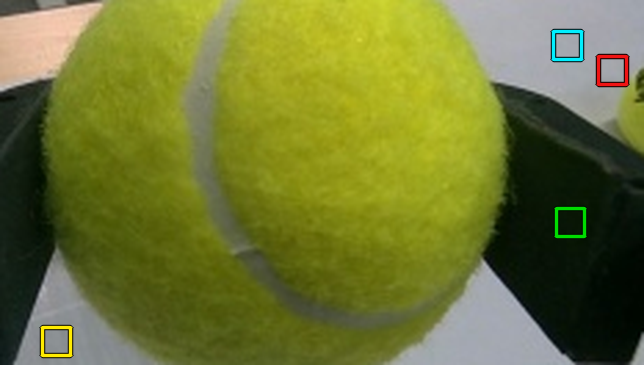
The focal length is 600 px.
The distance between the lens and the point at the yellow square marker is 23.1 cm.
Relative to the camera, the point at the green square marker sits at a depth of 9.0 cm.
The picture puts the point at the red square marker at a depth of 47.7 cm.
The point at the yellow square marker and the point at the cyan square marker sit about 42.5 cm from each other.
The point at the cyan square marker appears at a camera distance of 48.9 cm.
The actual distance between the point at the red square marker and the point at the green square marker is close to 43.4 cm.
